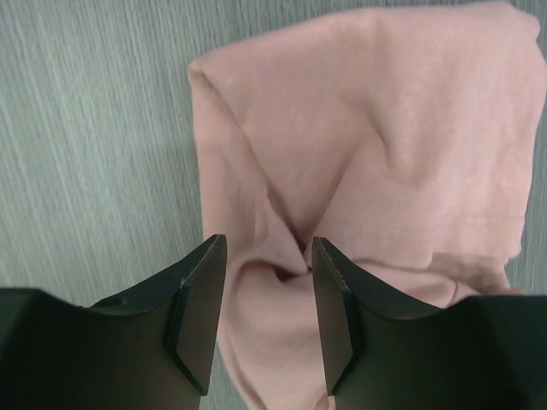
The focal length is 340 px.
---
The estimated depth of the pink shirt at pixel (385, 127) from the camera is 0.172 m.
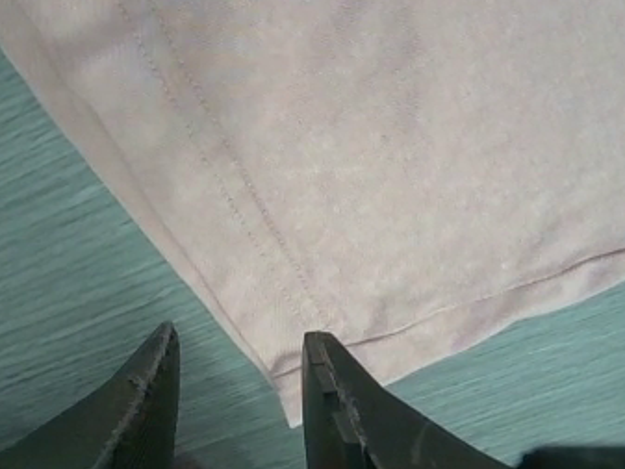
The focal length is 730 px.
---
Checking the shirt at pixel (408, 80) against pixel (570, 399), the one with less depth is the shirt at pixel (408, 80).
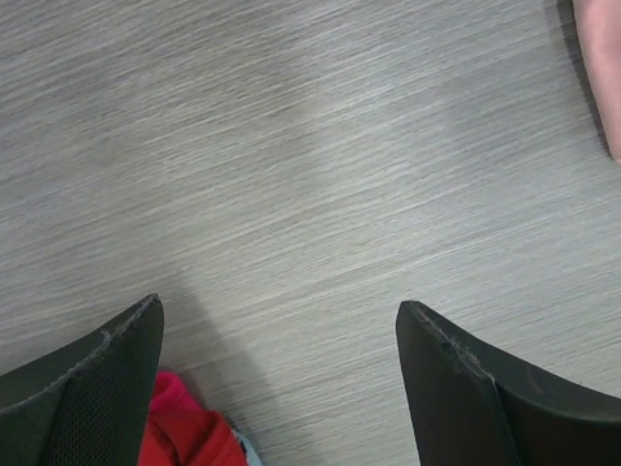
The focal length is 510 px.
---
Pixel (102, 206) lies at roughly 0.291 m from the camera.
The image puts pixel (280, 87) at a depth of 0.275 m.
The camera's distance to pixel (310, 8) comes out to 0.262 m.
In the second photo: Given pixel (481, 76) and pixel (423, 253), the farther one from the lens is pixel (423, 253).
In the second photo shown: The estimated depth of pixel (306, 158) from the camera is 0.195 m.
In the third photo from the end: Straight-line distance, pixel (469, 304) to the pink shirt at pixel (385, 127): 0.148 m.
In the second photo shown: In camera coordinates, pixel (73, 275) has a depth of 0.209 m.
